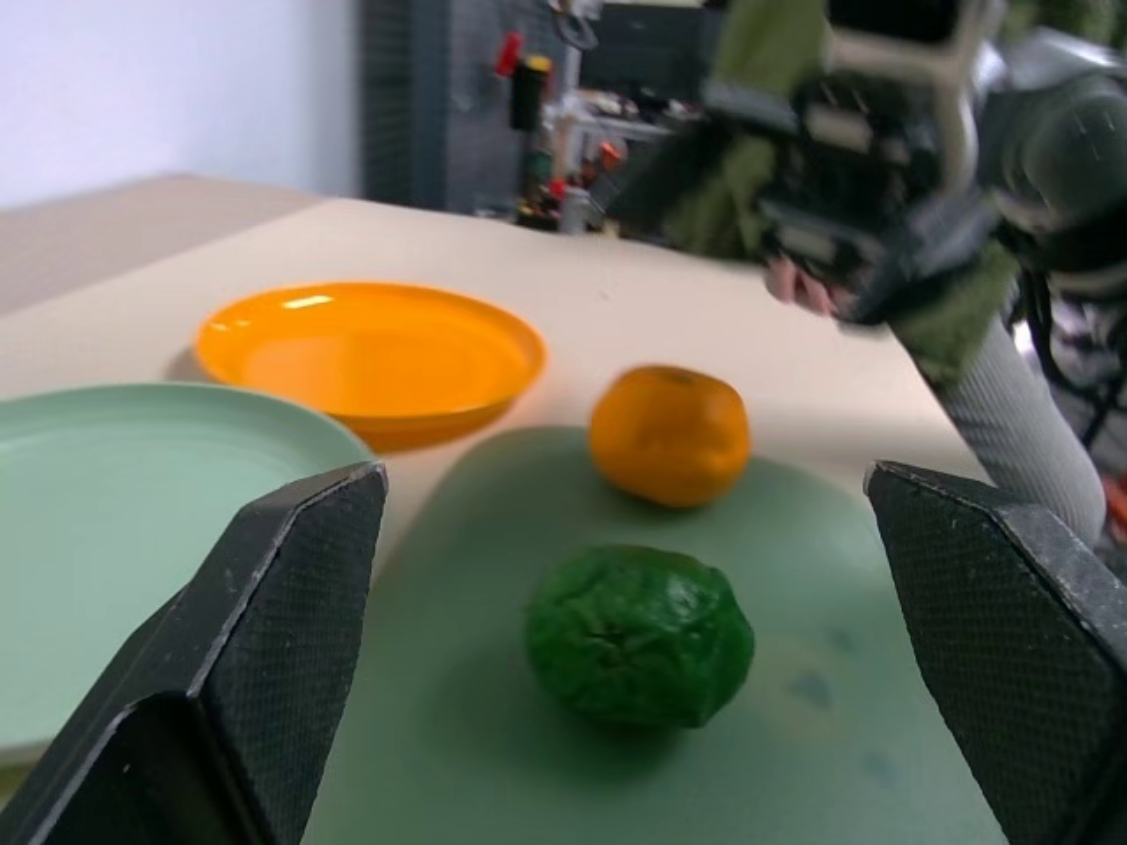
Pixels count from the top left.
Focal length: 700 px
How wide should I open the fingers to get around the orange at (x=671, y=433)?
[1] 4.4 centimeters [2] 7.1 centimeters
[2]

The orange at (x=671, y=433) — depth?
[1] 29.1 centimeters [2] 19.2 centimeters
[1]

